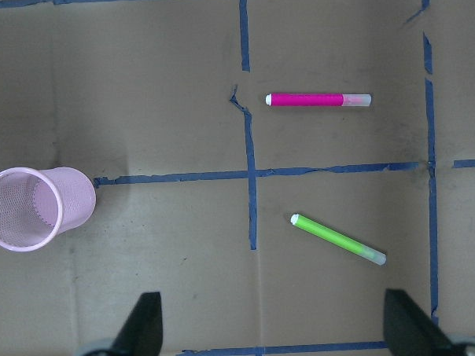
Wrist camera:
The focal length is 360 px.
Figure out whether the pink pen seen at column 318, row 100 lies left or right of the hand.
Right, judging by the image.
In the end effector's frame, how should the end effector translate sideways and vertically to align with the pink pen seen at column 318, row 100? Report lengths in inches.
The in-plane displacement from the gripper axis to the pink pen seen at column 318, row 100 amounts to 3.2 in right and 4.5 in up.
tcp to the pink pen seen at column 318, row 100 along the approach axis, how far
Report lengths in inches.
Around 12.5 in to go.
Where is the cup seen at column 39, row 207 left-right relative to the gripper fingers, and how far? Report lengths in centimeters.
27.6 cm left to line up with the cup seen at column 39, row 207.
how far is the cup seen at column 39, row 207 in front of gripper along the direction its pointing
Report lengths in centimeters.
Still 30.8 cm.
